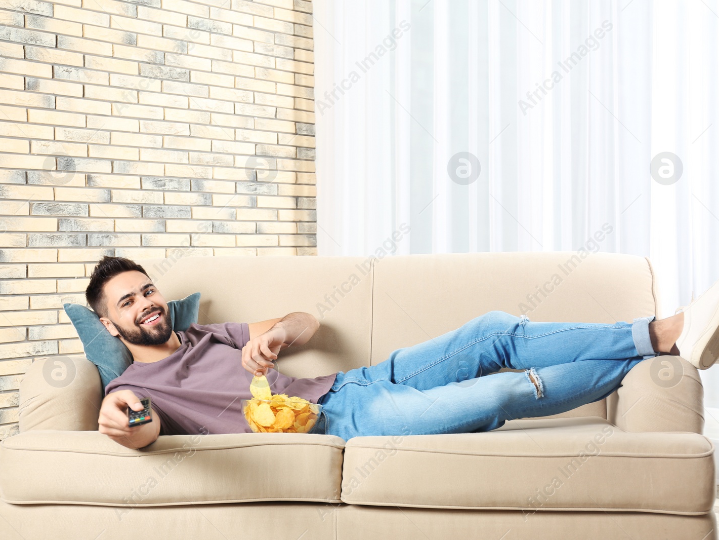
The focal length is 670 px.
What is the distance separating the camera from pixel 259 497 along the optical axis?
1528mm

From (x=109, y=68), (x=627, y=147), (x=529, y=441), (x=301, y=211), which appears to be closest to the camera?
(x=529, y=441)

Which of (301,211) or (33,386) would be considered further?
(301,211)

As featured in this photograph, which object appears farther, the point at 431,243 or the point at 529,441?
the point at 431,243

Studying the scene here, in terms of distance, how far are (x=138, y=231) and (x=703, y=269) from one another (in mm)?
2432

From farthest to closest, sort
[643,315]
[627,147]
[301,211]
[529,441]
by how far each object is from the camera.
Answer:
[301,211], [627,147], [643,315], [529,441]

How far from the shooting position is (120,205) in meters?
3.13

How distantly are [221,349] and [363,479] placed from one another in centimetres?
66

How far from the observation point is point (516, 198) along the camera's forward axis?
2949 mm

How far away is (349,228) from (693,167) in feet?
5.97

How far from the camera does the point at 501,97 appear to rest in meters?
2.99

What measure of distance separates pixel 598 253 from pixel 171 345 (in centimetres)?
133

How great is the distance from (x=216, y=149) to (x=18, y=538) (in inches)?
89.8

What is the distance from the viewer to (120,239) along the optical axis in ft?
10.2

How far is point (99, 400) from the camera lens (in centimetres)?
183

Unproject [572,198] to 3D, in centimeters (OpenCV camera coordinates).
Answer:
(88, -30, 278)

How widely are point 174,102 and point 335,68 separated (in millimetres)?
951

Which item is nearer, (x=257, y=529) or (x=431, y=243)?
(x=257, y=529)

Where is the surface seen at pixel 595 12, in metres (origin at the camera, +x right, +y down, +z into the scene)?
(0.95, -1.03, 2.68)

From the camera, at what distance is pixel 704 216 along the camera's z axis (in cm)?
244

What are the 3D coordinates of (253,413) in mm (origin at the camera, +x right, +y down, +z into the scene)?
(-257, 345, 1620)

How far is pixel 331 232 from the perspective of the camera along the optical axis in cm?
383

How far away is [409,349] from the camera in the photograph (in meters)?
1.93
